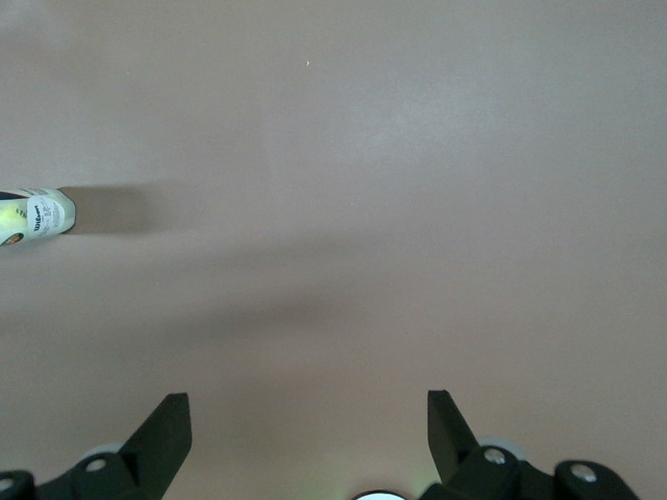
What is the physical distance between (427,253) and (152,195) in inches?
16.94

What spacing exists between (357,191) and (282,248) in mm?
144

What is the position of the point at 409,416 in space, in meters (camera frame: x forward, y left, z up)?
(0.667, -0.122, -0.273)

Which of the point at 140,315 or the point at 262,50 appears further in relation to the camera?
the point at 140,315

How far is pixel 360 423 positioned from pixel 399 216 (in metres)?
0.353

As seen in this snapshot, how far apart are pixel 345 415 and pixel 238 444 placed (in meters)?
0.195

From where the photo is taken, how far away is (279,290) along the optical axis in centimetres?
63.6

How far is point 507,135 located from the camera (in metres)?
0.576

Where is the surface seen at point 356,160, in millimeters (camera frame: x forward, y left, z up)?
(592, -31, 133)

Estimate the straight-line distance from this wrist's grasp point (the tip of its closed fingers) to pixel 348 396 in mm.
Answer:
533

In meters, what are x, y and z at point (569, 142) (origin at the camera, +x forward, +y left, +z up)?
(0.573, -0.335, 0.157)

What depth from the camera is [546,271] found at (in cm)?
61.0

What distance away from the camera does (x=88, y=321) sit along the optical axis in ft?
2.169

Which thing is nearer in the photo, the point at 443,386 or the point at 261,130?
the point at 261,130

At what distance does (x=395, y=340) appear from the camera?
64.3cm

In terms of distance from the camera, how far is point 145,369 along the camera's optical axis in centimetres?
67.2

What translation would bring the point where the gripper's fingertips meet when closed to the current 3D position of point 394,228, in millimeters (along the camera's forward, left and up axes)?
(445, -99, 94)

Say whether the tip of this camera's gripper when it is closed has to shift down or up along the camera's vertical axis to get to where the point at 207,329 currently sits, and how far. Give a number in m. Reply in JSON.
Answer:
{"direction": "down", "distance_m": 0.067}

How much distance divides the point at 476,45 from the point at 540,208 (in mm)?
250

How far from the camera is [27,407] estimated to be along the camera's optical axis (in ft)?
2.284

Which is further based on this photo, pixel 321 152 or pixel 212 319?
pixel 212 319

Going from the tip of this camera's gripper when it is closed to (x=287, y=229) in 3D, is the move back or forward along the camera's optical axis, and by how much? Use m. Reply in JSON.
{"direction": "forward", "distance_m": 0.453}

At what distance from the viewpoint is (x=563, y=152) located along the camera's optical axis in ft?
1.891

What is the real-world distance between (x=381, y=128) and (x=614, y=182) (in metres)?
0.347

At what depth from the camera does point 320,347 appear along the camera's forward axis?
651 millimetres
